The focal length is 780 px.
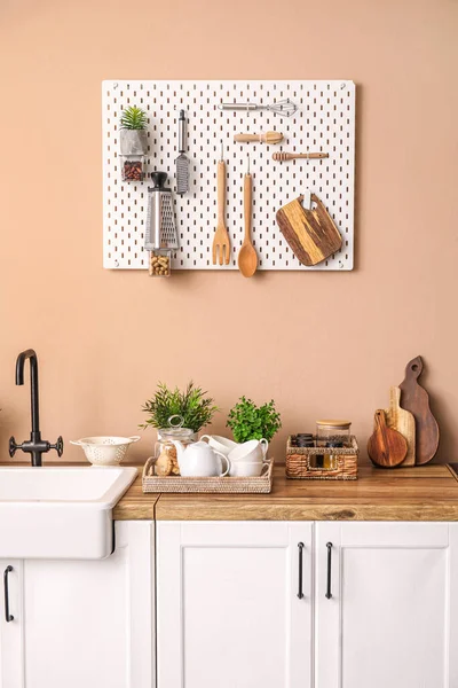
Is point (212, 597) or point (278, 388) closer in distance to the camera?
point (212, 597)

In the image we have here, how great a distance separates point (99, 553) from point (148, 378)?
73 cm

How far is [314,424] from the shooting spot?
2.44 meters

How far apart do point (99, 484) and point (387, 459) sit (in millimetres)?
847

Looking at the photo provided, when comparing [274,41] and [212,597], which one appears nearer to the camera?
[212,597]

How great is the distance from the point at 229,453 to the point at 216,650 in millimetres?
507

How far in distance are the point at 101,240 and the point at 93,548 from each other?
39.5 inches

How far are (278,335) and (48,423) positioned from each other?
0.78 metres

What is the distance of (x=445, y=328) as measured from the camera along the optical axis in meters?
2.41

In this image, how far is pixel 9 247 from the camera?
2443 millimetres

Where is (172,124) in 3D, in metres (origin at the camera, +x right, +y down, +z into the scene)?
(-0.17, -0.67, 2.40)

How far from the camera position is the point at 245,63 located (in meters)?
2.38

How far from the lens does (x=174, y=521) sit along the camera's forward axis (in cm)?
191

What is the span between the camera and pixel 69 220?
7.98 ft

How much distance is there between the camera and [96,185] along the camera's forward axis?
2.42 m

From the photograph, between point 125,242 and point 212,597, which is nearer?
point 212,597

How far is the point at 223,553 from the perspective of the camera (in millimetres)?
1914

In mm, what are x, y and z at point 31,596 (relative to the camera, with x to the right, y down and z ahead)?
(-485, 619, 1917)

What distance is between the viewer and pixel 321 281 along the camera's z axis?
2.42 metres

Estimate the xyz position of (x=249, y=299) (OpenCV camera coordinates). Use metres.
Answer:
(0.06, -0.14, 2.43)

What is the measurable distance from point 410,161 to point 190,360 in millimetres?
912
